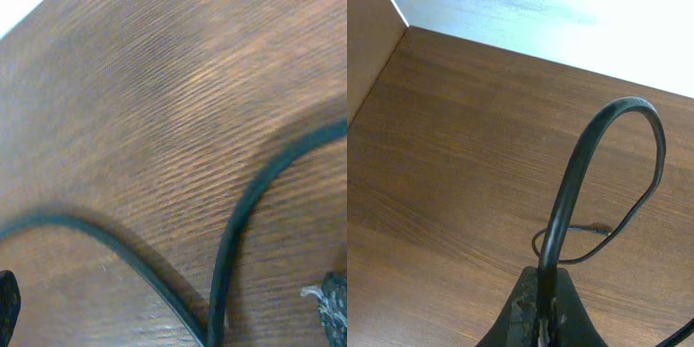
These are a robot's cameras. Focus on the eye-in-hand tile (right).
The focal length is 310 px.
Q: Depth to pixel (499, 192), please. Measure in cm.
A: 56.5
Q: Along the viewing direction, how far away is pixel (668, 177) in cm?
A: 53.5
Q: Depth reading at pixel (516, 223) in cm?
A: 54.2
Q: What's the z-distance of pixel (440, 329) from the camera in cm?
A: 50.2
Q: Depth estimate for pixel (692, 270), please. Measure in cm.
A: 47.9
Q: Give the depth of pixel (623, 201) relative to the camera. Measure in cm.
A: 53.2
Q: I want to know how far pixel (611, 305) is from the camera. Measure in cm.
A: 47.9
